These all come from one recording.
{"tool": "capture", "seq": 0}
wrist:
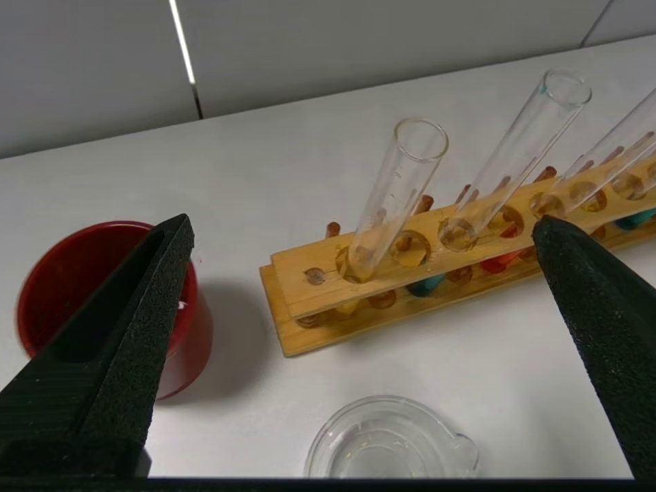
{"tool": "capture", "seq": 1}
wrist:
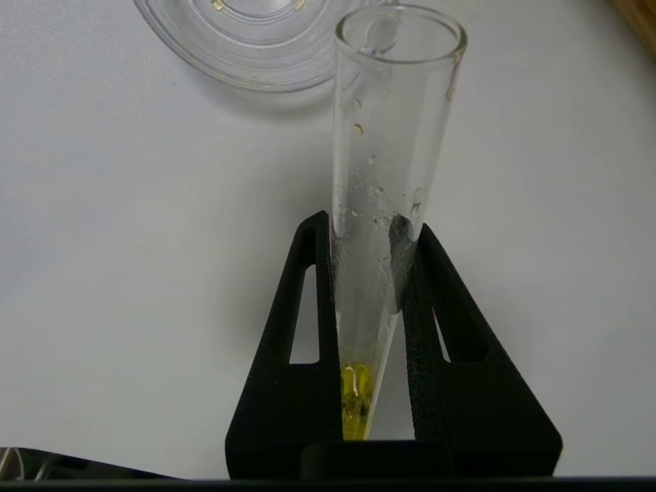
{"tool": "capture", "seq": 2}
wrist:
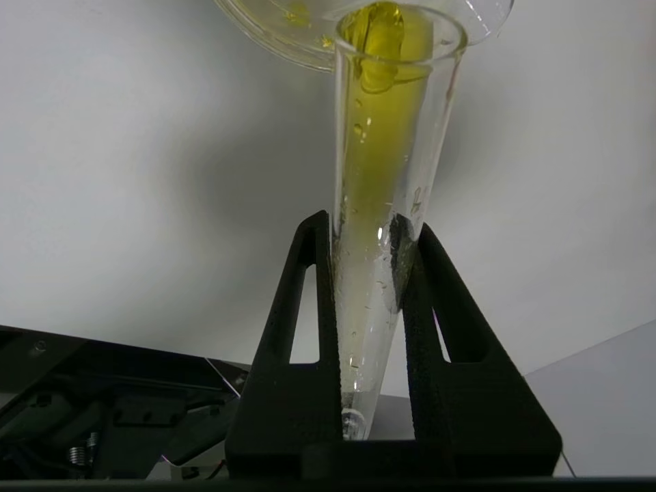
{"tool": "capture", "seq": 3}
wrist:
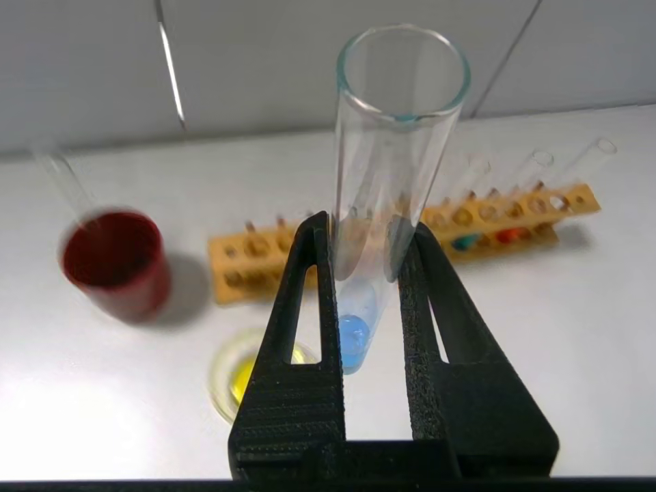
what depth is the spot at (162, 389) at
Approx. 416 mm.

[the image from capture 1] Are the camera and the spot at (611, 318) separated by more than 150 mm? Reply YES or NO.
YES.

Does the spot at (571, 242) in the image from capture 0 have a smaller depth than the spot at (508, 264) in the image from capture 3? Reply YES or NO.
YES.

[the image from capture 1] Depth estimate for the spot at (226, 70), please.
Approx. 181 mm.

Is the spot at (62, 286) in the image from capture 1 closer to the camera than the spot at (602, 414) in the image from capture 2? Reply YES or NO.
YES.

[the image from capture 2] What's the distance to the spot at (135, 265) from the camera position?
Approx. 227 mm.

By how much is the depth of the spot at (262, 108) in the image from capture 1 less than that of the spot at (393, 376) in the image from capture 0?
99 mm.

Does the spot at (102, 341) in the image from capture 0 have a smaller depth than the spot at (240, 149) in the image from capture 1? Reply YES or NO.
YES.

